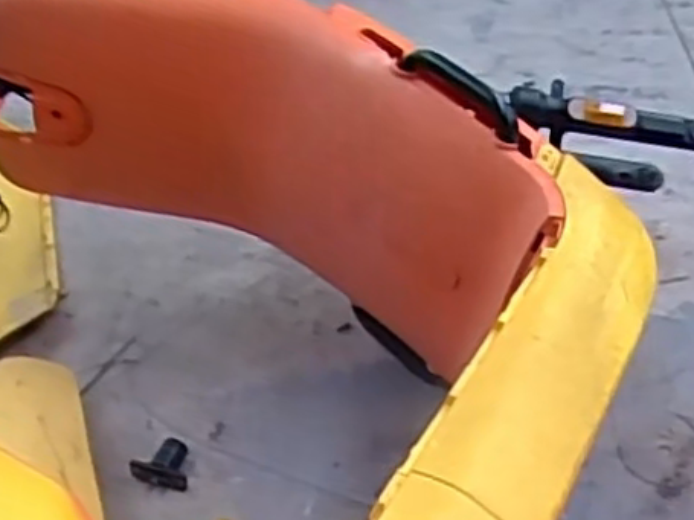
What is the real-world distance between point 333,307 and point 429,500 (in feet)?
1.787

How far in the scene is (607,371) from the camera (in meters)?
0.718

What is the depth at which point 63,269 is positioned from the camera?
1236 mm

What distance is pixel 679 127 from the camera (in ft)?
3.331

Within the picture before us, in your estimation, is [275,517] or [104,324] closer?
[275,517]

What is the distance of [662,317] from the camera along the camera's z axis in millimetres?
1108

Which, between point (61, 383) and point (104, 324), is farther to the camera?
point (104, 324)

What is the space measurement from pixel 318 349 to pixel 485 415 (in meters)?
0.474

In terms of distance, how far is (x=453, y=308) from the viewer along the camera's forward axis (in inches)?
37.83

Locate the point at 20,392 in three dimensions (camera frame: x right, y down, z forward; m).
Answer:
(-0.303, 0.123, 0.954)

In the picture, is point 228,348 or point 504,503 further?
point 228,348

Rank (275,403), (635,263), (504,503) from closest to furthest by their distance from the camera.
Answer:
1. (504,503)
2. (635,263)
3. (275,403)

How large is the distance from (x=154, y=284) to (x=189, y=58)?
372 millimetres

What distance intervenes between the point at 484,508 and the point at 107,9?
1.958 ft

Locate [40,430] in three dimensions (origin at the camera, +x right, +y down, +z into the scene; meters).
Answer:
(-0.278, 0.155, 0.932)

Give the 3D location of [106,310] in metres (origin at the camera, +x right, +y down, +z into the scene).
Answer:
(-0.282, 0.059, 1.194)

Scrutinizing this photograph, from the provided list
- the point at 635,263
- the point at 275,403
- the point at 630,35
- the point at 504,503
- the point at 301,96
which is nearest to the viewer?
the point at 504,503

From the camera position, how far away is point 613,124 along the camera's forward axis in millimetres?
1008

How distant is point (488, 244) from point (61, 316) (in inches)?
21.59

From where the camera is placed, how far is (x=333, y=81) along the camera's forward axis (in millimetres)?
918

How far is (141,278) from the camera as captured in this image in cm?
124.6

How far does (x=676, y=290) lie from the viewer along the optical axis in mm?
1138

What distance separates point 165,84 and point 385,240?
0.259 metres
